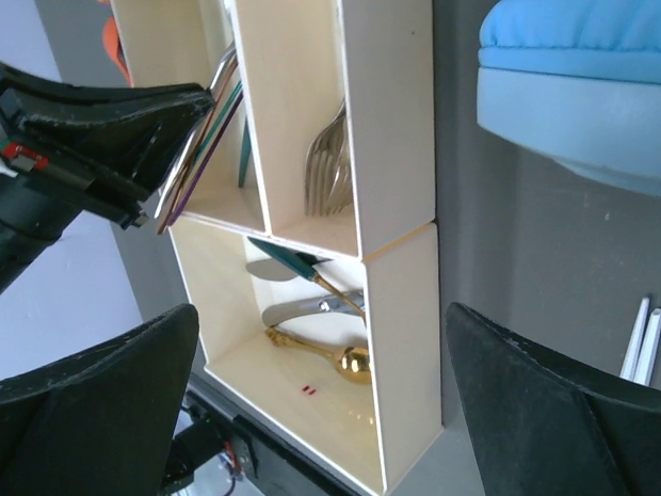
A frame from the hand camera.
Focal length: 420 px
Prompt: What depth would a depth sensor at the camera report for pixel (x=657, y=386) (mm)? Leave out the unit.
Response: 200

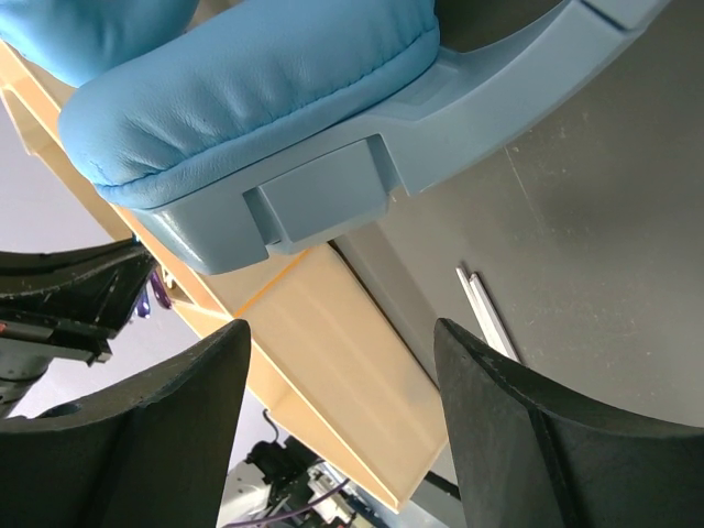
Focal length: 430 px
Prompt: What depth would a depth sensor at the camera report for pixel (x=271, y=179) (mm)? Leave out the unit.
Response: 80

